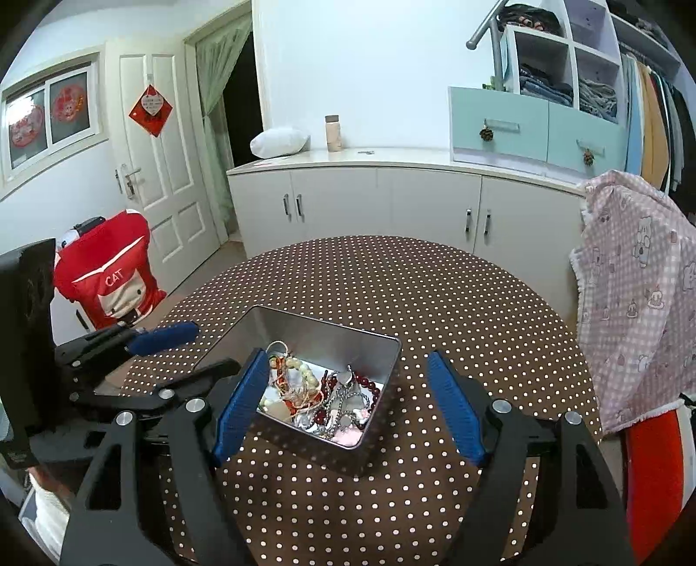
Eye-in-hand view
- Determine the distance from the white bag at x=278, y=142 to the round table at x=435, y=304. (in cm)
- 129.7 centimeters
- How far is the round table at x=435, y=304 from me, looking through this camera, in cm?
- 31.9 centimeters
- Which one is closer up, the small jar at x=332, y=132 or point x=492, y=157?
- point x=492, y=157
